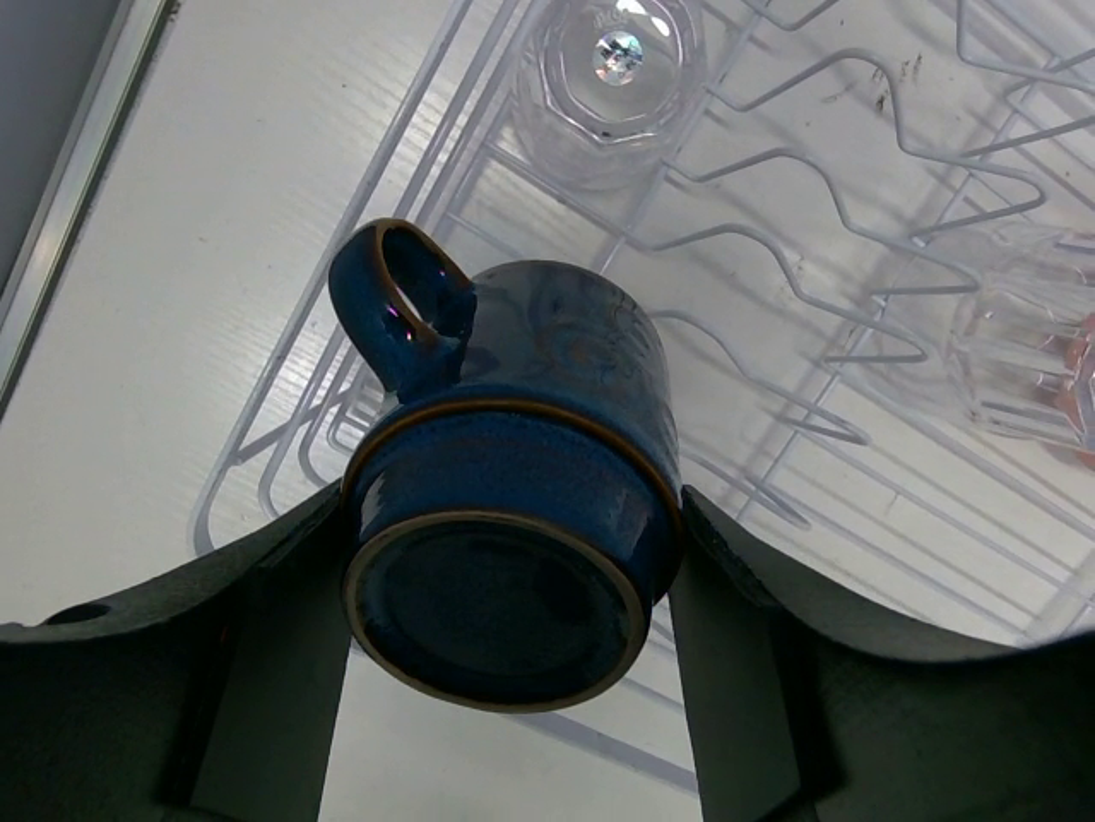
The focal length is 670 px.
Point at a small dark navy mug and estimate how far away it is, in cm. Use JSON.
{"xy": [510, 487], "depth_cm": 9.9}
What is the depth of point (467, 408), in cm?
10.6
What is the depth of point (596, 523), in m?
0.100
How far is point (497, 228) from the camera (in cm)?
27.5
